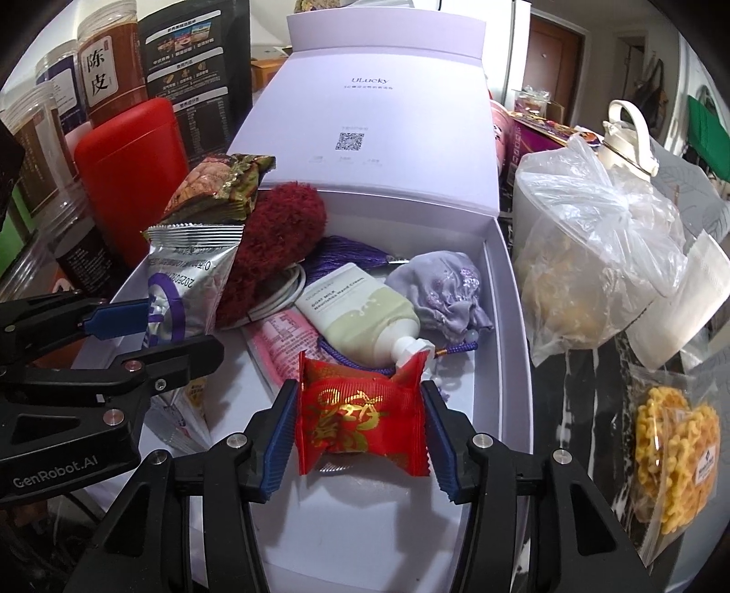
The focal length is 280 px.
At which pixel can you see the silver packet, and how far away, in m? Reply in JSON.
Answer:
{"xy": [191, 278], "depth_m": 0.103}

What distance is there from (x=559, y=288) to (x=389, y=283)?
109 mm

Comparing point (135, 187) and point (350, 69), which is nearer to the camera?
point (135, 187)

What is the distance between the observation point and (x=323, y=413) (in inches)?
3.75

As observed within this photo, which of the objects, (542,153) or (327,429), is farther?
(542,153)

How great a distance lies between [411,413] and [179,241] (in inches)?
5.03

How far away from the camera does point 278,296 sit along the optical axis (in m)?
0.174

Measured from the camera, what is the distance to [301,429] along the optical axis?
10.5 centimetres

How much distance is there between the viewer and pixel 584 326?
0.136 metres

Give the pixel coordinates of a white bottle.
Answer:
(625, 132)

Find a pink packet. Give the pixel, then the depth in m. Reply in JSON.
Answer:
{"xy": [283, 342], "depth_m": 0.158}

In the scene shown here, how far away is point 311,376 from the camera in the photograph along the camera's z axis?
10.9cm

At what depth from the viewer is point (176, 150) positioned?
0.561ft

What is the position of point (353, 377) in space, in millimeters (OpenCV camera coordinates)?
(-2, 24, 99)

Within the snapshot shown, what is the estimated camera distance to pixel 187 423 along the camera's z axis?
0.377 feet

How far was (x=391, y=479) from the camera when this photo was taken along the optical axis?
0.120m

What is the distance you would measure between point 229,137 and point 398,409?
0.983ft

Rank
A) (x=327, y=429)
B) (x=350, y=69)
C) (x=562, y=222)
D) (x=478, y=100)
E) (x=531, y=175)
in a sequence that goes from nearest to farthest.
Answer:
(x=327, y=429)
(x=562, y=222)
(x=531, y=175)
(x=478, y=100)
(x=350, y=69)

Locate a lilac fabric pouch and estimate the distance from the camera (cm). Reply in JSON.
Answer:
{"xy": [442, 287], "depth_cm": 14.7}

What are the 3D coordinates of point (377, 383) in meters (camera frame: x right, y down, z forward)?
(0.006, 0.025, 0.096)

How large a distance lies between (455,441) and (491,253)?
128 millimetres

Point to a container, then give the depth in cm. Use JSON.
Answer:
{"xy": [588, 255], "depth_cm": 11.0}

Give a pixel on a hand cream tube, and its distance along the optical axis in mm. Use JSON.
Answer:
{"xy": [360, 314], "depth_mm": 154}
